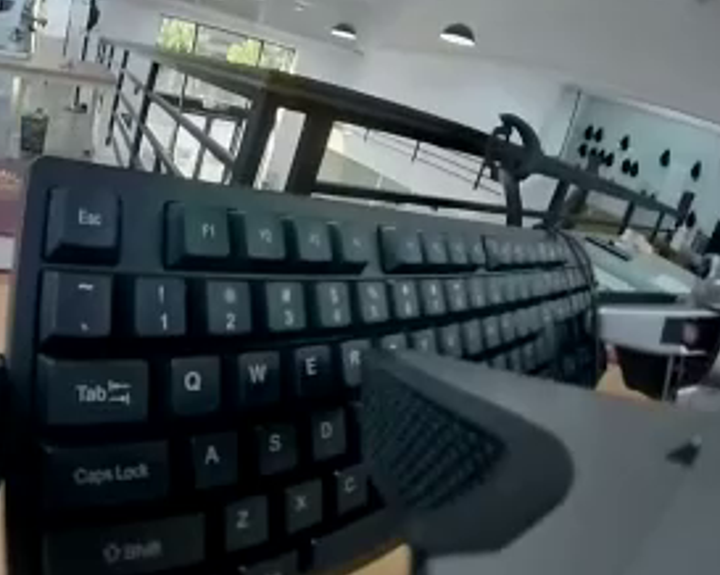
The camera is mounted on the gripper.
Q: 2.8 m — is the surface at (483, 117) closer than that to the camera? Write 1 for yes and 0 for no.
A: 0
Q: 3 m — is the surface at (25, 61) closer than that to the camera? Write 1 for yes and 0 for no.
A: 1
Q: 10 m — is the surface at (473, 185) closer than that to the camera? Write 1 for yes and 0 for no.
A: 1
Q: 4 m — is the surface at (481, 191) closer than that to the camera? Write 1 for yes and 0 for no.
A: 0
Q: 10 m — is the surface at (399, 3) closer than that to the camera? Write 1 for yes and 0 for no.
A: 1
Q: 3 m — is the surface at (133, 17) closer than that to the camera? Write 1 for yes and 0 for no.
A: 0
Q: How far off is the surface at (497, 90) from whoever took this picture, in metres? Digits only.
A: 6.59
